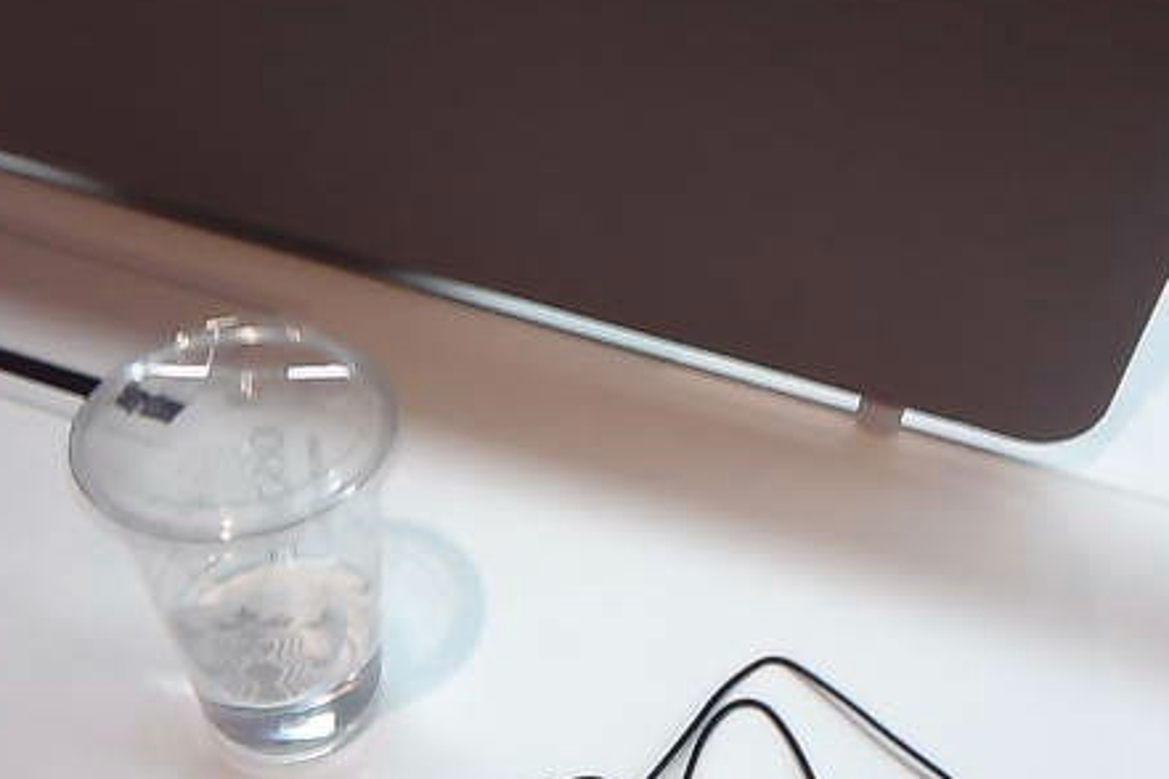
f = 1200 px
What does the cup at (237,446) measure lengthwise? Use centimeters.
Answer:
Roughly 15.1 cm.
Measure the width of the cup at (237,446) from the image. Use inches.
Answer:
I'd say 3.2 in.
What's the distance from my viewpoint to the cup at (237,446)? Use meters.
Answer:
About 0.369 m from the camera.
